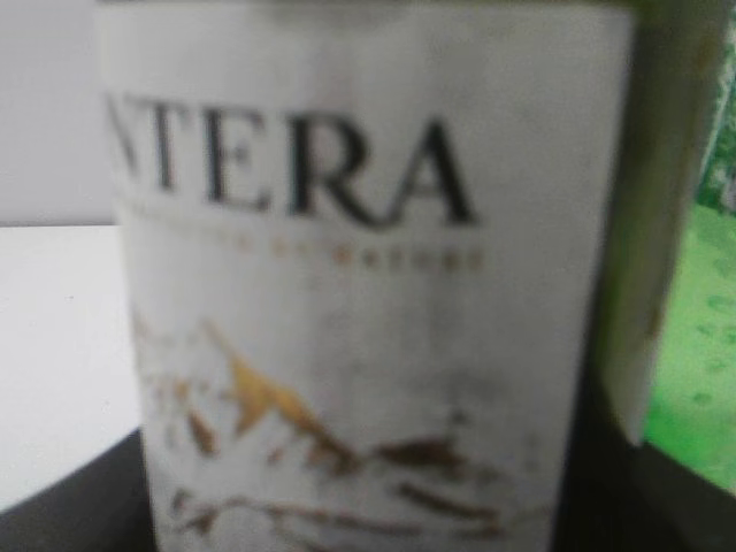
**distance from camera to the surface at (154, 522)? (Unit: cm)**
Roughly 7.4 centimeters.

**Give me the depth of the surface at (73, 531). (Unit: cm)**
Roughly 6.4 centimeters.

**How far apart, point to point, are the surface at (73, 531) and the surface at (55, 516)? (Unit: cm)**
Roughly 0.6 centimeters.

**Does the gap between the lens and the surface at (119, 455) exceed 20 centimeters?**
No.

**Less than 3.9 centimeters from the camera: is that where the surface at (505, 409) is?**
No.

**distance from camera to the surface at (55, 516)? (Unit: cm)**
Roughly 6.8 centimeters.

